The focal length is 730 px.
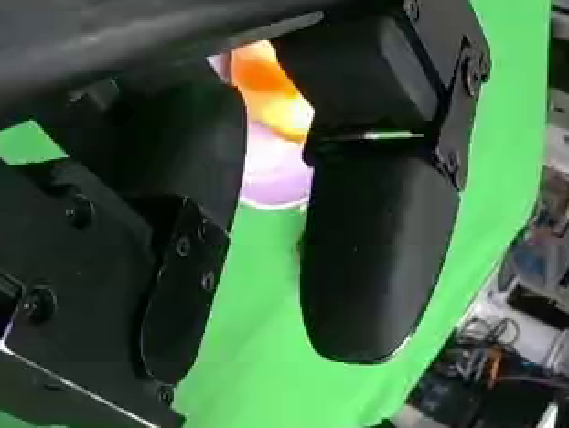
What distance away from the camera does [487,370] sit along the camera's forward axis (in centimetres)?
277.8

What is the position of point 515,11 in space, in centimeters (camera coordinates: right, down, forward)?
(20.7, -18.3, 62.3)

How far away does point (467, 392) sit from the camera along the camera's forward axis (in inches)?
107.12

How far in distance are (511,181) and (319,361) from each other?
1.120 ft

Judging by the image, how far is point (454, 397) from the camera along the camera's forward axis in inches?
107.35

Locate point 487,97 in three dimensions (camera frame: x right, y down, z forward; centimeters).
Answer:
(18.6, -10.7, 64.3)

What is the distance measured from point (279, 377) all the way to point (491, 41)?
334 millimetres

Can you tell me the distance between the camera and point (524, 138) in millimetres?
762

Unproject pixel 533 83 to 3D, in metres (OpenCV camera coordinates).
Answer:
(0.258, -0.137, 0.721)

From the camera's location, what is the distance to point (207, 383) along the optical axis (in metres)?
0.46

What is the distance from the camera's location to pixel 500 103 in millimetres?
671

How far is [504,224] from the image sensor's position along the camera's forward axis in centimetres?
81.0

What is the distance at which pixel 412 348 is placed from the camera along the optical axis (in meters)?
0.72

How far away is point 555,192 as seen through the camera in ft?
10.82
